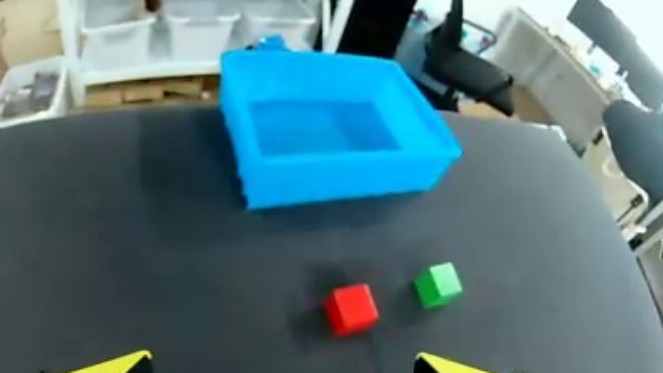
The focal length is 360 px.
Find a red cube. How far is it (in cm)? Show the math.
Pixel: (353, 311)
Edge pixels: (344, 288), (358, 332)
Size in the image = sqrt((358 - 344)^2 + (332 - 288)^2) = 46 px
Real size: about 3.7 cm
Depth = focal length * real size / size in the image = 360 * 3.7 / 46 = 29.0 cm
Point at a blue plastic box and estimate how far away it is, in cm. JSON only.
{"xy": [326, 126], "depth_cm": 41.9}
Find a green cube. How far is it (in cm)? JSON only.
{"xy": [440, 285], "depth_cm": 29.7}
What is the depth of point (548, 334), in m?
0.326
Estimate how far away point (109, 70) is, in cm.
128.8
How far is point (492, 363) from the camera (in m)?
0.294
